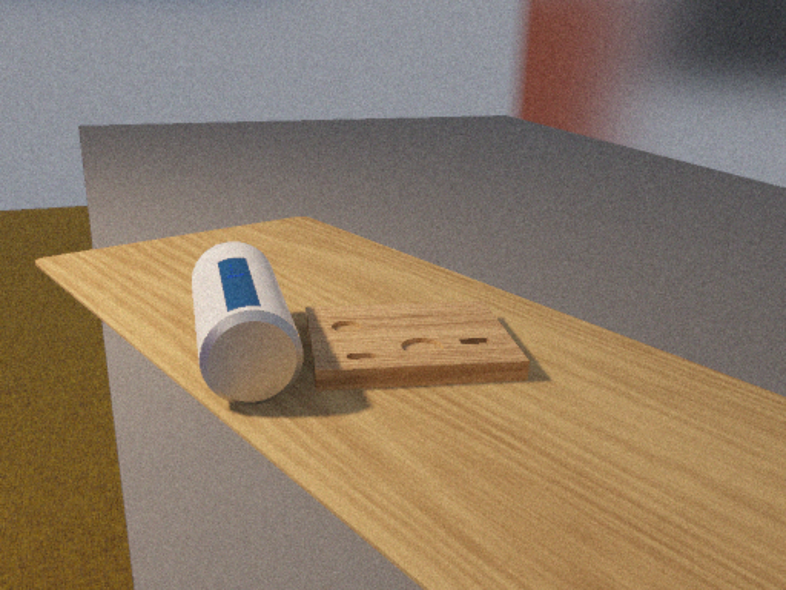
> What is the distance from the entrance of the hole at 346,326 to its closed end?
roughly 0.3 cm
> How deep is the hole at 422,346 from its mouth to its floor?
roughly 0.3 cm
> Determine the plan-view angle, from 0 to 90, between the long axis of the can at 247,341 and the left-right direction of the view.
roughly 75°
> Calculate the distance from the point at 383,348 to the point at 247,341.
roughly 9.0 cm
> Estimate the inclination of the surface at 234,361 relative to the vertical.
roughly 0°
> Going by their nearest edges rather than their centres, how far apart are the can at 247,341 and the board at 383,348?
roughly 1.1 cm
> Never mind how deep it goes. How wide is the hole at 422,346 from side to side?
roughly 2.5 cm
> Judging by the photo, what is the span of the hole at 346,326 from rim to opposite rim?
roughly 1.8 cm
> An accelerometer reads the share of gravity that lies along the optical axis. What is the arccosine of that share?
roughly 70°
